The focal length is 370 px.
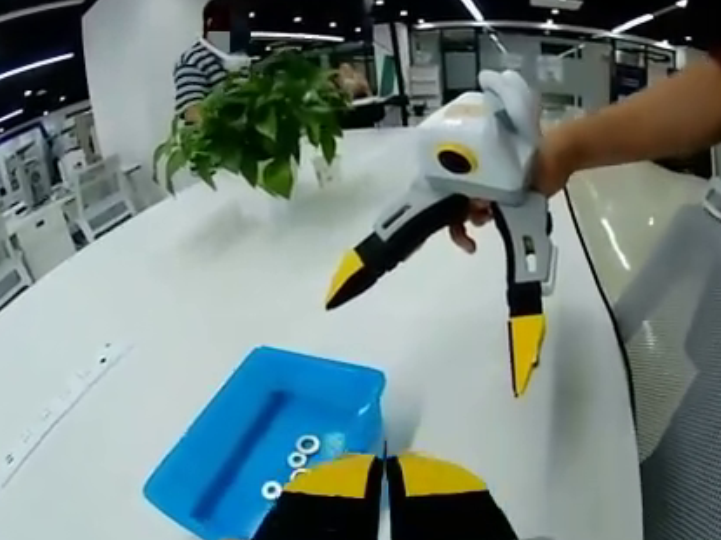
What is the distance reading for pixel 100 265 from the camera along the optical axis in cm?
69.5

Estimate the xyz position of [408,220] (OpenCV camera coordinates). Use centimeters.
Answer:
(3.6, -3.7, 27.3)

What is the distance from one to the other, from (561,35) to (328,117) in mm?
6154

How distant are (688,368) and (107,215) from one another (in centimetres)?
299.6

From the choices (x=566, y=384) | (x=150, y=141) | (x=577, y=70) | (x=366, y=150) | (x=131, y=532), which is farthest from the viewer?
(x=577, y=70)

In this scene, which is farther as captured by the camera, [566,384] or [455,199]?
[566,384]

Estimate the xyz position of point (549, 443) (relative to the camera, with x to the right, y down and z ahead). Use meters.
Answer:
(0.147, 0.135, 0.238)

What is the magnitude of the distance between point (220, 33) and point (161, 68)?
1806 mm

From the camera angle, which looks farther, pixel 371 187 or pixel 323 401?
pixel 371 187

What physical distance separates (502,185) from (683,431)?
255 mm

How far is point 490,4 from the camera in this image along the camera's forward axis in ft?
14.670

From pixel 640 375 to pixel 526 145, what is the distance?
0.275m

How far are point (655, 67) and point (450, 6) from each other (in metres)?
3.594

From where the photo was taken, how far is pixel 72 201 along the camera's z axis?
6.779ft

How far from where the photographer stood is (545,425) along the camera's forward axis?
0.254 metres

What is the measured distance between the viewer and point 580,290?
0.407 metres

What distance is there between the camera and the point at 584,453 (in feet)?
0.723

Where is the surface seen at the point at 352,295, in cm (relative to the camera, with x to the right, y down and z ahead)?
(-0.6, 2.0, 28.9)

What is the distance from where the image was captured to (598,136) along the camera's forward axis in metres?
0.240

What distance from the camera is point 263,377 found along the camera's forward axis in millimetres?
308

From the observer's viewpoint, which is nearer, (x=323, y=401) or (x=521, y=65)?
(x=323, y=401)

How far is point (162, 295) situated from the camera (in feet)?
1.727

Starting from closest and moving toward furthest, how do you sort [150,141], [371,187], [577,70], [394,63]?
[371,187] → [394,63] → [150,141] → [577,70]
